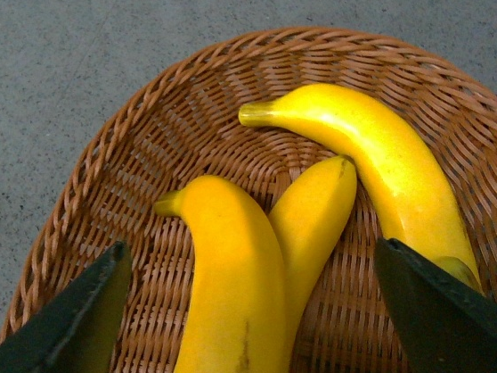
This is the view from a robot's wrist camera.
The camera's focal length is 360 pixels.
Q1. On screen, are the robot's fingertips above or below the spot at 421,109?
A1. Below

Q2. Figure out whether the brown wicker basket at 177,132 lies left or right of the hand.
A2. Left

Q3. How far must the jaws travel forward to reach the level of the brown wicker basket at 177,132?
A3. Approx. 15.0 centimetres

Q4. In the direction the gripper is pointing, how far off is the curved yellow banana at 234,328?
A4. Approx. 1.7 centimetres

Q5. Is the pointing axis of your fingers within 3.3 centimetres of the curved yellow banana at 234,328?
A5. No

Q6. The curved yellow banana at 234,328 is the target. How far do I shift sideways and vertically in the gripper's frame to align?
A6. Right: 0.1 centimetres; down: 6.0 centimetres

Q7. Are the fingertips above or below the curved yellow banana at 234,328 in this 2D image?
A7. Above

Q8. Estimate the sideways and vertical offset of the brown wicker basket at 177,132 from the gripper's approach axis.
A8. Left: 3.3 centimetres; down: 3.2 centimetres

